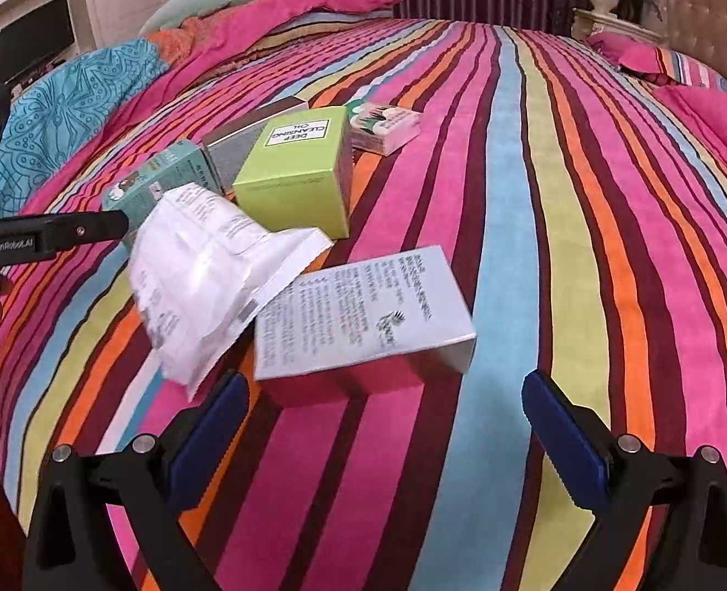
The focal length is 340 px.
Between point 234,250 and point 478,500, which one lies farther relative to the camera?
point 234,250

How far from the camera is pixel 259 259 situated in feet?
0.444

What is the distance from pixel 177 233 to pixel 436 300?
123 millimetres

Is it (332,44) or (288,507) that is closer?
(288,507)

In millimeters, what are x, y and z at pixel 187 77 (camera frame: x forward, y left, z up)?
(494, 358, 417)

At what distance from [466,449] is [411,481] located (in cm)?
2.4

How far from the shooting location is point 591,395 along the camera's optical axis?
117 millimetres

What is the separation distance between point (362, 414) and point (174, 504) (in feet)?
0.276

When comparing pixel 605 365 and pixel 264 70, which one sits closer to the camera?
pixel 605 365

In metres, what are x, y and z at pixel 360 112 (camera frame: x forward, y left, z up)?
(0.252, 0.005, 0.152)

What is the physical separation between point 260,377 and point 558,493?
119 millimetres

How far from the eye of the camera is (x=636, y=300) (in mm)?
140

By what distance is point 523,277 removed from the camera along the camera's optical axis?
160 millimetres

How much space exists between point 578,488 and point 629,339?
0.104m

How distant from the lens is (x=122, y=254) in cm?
21.8

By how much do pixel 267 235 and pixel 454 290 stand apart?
81 mm

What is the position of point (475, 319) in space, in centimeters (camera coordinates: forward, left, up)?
(14.9, -5.1, -1.1)

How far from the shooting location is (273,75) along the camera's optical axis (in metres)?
0.469

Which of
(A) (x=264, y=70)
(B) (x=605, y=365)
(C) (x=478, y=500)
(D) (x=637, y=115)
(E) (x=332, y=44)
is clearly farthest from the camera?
(E) (x=332, y=44)

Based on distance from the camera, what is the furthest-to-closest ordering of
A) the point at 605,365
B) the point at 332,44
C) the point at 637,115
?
the point at 332,44 > the point at 637,115 > the point at 605,365

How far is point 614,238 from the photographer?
0.555 ft

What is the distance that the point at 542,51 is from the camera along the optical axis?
21.59 inches

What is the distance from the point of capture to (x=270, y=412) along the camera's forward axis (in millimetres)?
133
